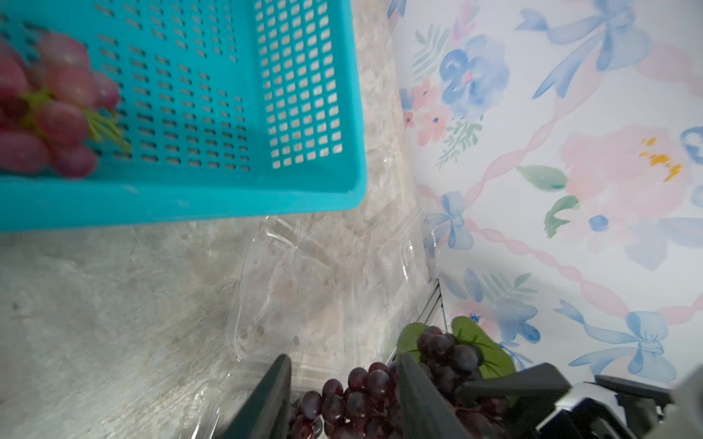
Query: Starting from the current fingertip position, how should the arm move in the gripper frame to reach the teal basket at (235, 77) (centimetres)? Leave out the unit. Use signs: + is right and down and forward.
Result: (-10.5, -9.9, 20.4)
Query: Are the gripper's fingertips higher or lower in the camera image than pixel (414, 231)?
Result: lower
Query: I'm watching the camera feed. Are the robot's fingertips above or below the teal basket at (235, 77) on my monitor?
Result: below
